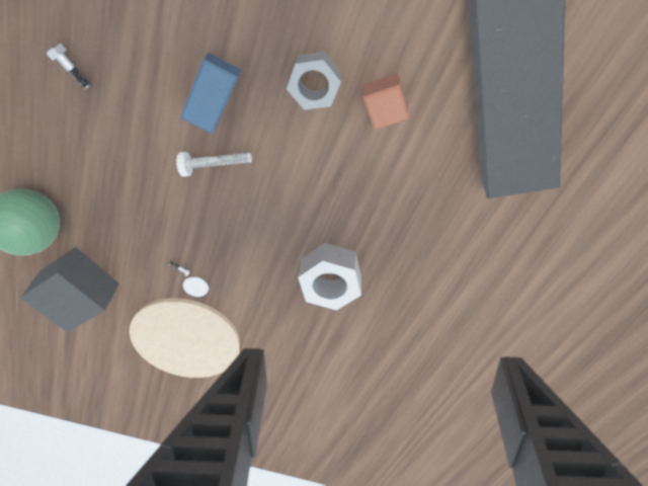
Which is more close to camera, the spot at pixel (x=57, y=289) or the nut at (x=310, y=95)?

The nearer one is the nut at (x=310, y=95).

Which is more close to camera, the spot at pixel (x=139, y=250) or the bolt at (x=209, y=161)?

The nearer one is the bolt at (x=209, y=161).

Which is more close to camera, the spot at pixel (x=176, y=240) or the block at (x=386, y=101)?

The nearer one is the block at (x=386, y=101).

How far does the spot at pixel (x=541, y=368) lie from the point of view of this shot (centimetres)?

Close to 43.5 centimetres.

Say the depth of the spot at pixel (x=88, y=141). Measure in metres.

That's 0.336 metres.

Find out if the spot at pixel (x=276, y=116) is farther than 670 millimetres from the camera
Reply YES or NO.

NO

